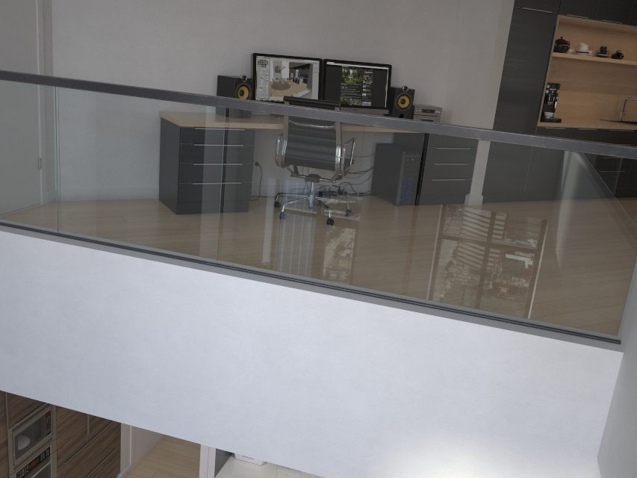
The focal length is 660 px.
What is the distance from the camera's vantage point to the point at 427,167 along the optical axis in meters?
3.14

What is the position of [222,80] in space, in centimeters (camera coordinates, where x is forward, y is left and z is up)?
(557, 80, 133)

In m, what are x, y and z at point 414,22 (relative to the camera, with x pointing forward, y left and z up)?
(6.48, -0.94, 2.10)

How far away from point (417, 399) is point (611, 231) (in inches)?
47.9

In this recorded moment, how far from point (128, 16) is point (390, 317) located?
3.43 m

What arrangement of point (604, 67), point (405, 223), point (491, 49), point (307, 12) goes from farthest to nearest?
point (604, 67) → point (491, 49) → point (307, 12) → point (405, 223)

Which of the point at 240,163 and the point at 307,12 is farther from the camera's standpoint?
the point at 307,12

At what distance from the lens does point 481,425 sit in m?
3.27

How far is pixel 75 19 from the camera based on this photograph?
5.02m

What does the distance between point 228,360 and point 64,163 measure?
4.70 feet

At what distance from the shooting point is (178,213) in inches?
141

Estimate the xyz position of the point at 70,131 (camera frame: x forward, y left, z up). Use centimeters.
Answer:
(364, 137, 59)

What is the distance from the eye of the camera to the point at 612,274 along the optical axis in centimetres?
302

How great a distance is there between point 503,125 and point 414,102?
35.8 inches

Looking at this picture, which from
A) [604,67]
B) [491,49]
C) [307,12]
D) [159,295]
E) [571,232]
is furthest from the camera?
[604,67]

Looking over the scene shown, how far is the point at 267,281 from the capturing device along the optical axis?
11.3 feet

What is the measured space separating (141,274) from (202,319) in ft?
1.37

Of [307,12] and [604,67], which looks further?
[604,67]

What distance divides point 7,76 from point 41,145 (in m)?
0.41

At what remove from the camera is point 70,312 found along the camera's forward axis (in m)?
3.81

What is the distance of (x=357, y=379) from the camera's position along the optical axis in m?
3.40

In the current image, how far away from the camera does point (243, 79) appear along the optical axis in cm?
551

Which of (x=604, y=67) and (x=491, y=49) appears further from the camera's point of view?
(x=604, y=67)
